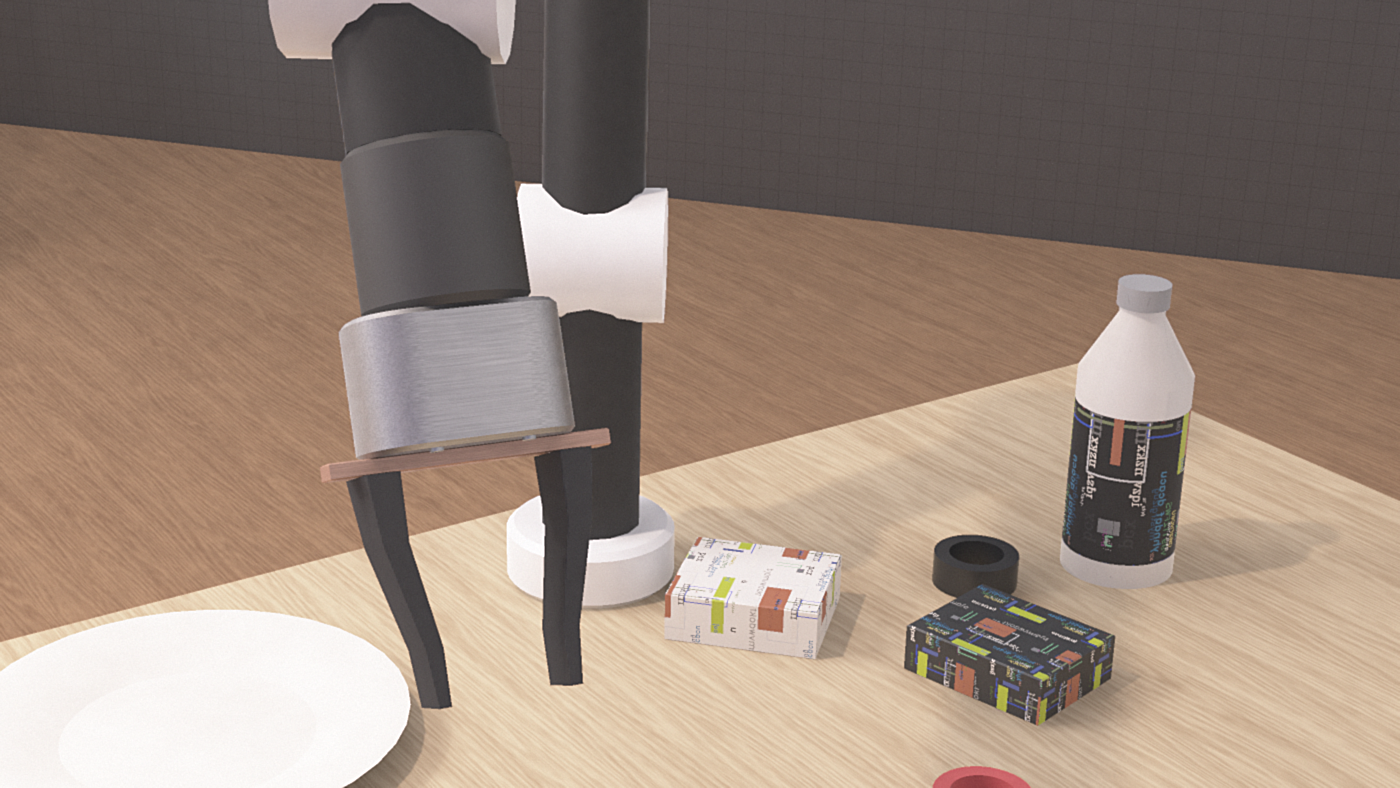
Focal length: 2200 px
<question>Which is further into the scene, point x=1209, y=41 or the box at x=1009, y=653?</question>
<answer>point x=1209, y=41</answer>
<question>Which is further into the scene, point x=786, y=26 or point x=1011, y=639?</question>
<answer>point x=786, y=26</answer>
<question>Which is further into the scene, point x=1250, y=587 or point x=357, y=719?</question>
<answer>point x=1250, y=587</answer>
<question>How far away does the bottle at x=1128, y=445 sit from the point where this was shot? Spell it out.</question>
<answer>one hundred twenty-five centimetres</answer>
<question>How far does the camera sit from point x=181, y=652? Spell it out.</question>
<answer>one hundred sixteen centimetres</answer>
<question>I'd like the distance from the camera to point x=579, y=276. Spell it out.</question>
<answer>one hundred eighteen centimetres</answer>
